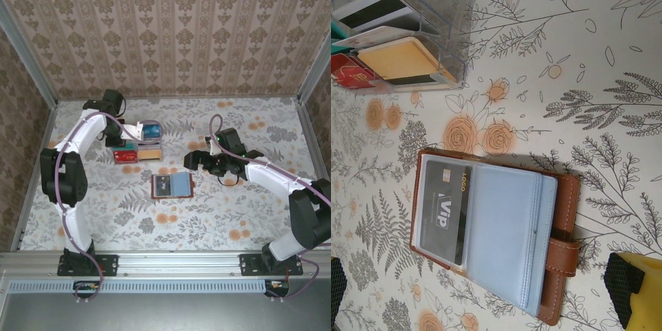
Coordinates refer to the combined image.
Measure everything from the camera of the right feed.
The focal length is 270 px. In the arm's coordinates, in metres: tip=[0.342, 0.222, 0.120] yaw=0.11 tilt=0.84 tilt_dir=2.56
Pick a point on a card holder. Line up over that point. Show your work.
Card holder: at (563, 227)
Spot straight below the gripper: (579, 225)
Error right in the picture ≈ -0.008 m
Error up in the picture ≈ -0.001 m
Picture right, in the arm's axes = (cos(yaw), sin(yaw)) = (cos(0.11), sin(0.11)) = (0.994, 0.110)
Picture up, in the arm's axes = (-sin(yaw), cos(yaw)) = (-0.110, 0.994)
Move = error right · picture right + error up · picture up = -0.008 · (0.994, 0.110) + (-0.001) · (-0.110, 0.994) = (-0.008, -0.002) m
Goal = tip + move = (0.342, 0.222) + (-0.008, -0.002) = (0.334, 0.220) m
Length of the move = √((-0.008)² + (-0.002)²) = 0.008 m
Lined up to begin with (within 0.02 m)? 0.008 < 0.02, so yes
